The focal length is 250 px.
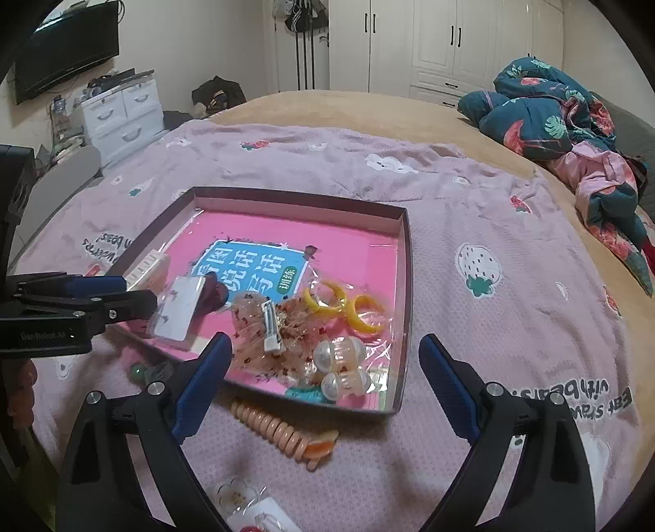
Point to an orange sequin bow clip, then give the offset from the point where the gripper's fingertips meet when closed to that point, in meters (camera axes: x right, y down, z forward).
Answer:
(270, 327), offset (-0.042, 0.007, 0.052)

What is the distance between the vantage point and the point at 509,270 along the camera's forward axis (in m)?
0.236

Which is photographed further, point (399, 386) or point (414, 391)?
point (414, 391)

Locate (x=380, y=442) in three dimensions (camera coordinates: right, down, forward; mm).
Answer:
(39, 124, 145)

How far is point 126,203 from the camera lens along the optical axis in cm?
35.9

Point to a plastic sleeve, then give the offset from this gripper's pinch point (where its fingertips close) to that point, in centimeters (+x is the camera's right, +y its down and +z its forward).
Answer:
(179, 311), offset (-13.0, 0.1, 6.6)

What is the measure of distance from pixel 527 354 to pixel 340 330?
0.187 m

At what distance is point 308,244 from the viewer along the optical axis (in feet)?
0.942

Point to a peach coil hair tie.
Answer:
[274, 430]

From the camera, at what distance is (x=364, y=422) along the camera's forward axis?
0.516 ft

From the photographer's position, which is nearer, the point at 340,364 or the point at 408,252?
the point at 340,364

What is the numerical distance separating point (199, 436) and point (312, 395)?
0.317 feet

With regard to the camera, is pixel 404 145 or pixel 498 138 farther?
pixel 498 138

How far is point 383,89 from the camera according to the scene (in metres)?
1.925

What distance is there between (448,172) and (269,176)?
0.330 meters

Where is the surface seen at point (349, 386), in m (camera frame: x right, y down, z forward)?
(0.016, 0.077, 0.151)

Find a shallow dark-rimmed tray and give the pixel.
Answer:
(403, 261)

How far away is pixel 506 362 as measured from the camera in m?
0.172

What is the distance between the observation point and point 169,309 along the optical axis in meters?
0.197

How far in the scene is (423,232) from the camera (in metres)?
0.289

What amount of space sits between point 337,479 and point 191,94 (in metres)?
2.545
